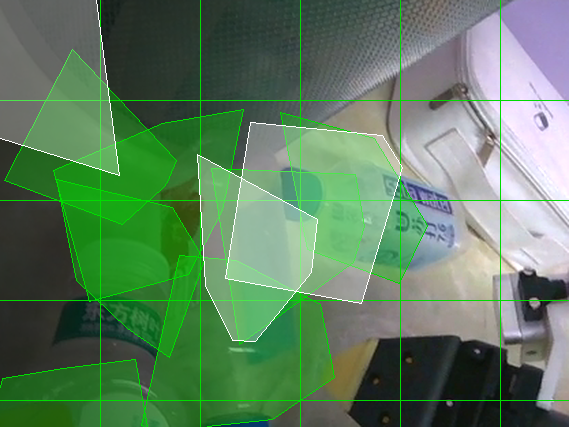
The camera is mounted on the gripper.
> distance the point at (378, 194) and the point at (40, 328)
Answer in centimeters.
20.5
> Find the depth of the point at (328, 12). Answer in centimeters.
22.2
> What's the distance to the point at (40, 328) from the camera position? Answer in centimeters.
23.4
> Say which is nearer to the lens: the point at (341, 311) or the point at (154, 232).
point at (154, 232)
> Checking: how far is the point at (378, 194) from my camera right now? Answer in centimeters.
34.1
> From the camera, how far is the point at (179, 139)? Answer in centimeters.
29.9
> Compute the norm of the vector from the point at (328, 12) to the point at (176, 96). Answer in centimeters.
8.8
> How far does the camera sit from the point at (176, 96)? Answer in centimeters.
26.9
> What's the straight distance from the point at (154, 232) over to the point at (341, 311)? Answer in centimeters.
13.7
